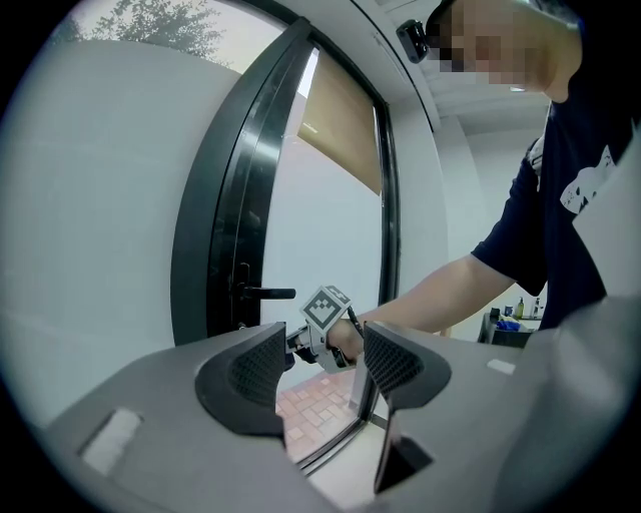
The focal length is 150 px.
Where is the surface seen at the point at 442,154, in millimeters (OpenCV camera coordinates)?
(1234, -1030, 1149)

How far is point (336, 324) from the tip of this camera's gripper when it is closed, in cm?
17.0

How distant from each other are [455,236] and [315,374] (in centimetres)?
148.0

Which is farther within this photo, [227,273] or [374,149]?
[374,149]

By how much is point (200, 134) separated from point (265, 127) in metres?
0.180

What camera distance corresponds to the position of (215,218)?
0.787 feet

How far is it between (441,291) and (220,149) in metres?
0.488

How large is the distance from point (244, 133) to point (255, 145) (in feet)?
0.123

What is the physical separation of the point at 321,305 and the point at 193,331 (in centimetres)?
23.6

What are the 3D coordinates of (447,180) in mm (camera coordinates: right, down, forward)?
(1207, -715, 1135)

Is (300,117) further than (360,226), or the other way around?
(360,226)

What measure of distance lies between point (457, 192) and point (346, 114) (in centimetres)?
125.4

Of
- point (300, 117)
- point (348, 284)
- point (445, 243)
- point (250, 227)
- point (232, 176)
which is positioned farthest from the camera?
point (445, 243)

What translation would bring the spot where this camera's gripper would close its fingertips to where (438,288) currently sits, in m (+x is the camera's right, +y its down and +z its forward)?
(0.201, 0.008, 0.122)

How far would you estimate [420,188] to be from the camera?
0.835 m

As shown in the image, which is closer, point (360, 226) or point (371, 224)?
point (360, 226)

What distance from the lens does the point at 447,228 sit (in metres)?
0.721

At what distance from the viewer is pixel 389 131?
93.2cm

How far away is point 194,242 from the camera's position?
0.679 feet

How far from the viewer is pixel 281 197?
0.394 m

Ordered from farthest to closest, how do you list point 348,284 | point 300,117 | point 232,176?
point 348,284, point 300,117, point 232,176

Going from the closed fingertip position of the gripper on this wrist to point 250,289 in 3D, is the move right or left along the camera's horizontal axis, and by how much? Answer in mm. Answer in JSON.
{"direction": "left", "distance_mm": 159}

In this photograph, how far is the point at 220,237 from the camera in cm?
25.0

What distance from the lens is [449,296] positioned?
21.7cm

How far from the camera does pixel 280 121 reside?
0.358m

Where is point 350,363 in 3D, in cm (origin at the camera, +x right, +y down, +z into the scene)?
(5.3, 21.2, 25.5)

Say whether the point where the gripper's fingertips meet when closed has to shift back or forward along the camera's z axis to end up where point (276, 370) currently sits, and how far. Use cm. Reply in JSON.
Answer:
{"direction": "back", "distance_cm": 3.4}
